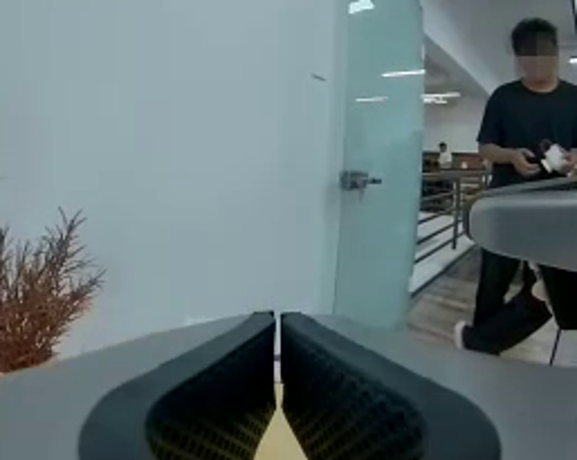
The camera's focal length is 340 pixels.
does the spot at (x=279, y=95) sit closer to the lens than the spot at (x=43, y=198) does
Answer yes or no.
Answer:
no
How much distance separates the camera from the spot at (x=385, y=167), in centimetres?
Answer:
around 150.9 cm
The spot at (x=41, y=79) vs the spot at (x=337, y=301), which is nearer the lens?
Answer:
the spot at (x=41, y=79)
What depth would a depth sensor at the camera report for the spot at (x=37, y=43), in centimetres?
Answer:
around 54.6 cm
